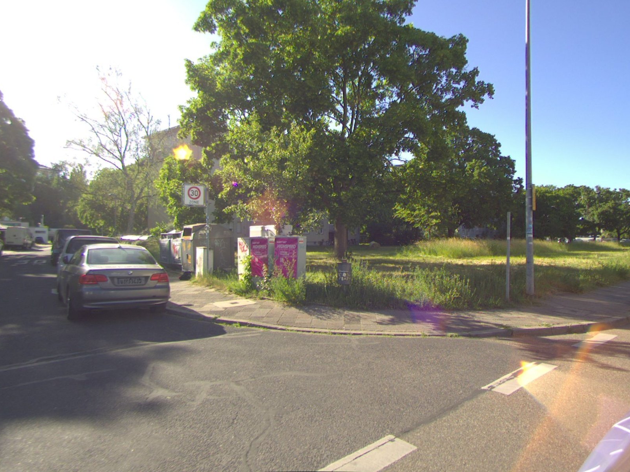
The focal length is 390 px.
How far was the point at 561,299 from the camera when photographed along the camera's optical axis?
29.9 ft

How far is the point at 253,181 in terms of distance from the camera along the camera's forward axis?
959 centimetres

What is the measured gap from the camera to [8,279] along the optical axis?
13858mm

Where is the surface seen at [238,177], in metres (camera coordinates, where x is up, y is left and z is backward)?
(1.47, 2.00, -10.21)

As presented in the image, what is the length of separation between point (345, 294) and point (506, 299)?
3.50 metres

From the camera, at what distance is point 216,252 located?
46.6 feet

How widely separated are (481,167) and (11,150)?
1831 inches

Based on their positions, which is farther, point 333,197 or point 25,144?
point 25,144

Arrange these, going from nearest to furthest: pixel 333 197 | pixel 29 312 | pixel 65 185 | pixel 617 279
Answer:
1. pixel 29 312
2. pixel 617 279
3. pixel 333 197
4. pixel 65 185

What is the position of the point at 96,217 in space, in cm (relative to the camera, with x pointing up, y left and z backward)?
(215, 2657, -4729)

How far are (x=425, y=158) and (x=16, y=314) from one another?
616 inches

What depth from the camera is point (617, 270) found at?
1358 centimetres

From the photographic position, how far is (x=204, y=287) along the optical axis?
10.9 metres

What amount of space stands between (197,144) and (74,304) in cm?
958

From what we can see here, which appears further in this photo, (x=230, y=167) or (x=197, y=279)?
(x=197, y=279)

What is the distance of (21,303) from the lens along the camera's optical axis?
8.78 meters

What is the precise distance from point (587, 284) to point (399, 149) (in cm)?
685

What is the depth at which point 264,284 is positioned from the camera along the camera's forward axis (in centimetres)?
954

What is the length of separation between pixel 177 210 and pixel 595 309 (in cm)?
1530

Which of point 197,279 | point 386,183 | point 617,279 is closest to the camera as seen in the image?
point 197,279

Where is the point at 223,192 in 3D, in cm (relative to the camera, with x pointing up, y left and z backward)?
(161, 357, -1511)

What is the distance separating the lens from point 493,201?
45864mm

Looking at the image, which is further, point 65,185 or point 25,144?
point 25,144
